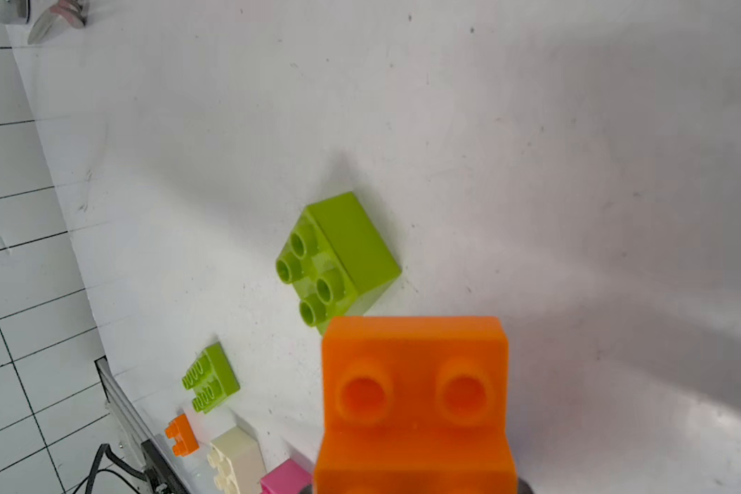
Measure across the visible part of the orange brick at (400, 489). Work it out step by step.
Physical span ≈ 3.3 cm
Edge pixels: (313, 489), (517, 489)
Span in pixels = 517 - 313 = 204 px
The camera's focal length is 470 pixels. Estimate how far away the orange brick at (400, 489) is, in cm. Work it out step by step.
Distance = focal length * physical span / span in pixels = 470 * 3.3 / 204 = 7.6 cm
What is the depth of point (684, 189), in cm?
8.8
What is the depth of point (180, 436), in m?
0.402
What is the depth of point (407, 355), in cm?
8.4
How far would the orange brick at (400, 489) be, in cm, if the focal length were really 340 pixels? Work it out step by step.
Distance = focal length * physical span / span in pixels = 340 * 3.3 / 204 = 5.5 cm
